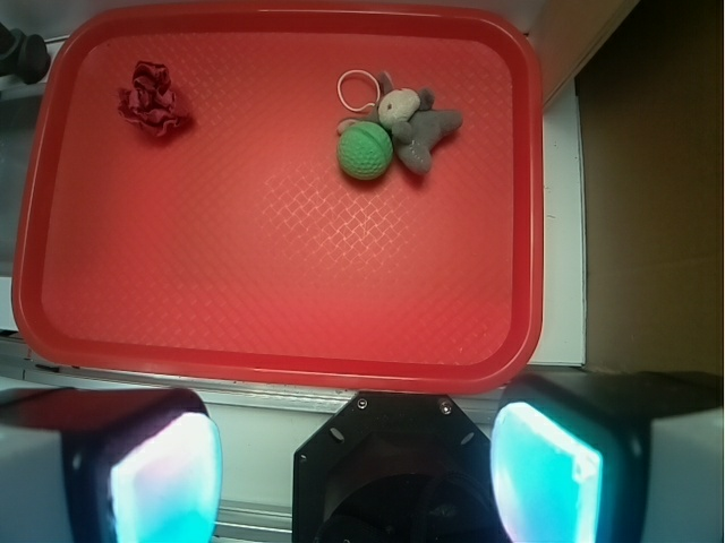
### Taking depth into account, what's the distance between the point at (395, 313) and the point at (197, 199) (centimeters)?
17.9

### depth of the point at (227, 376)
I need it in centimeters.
26.9

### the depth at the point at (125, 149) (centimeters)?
29.7

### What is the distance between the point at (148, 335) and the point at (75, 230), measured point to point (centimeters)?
10.8

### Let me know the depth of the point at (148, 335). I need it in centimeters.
28.3

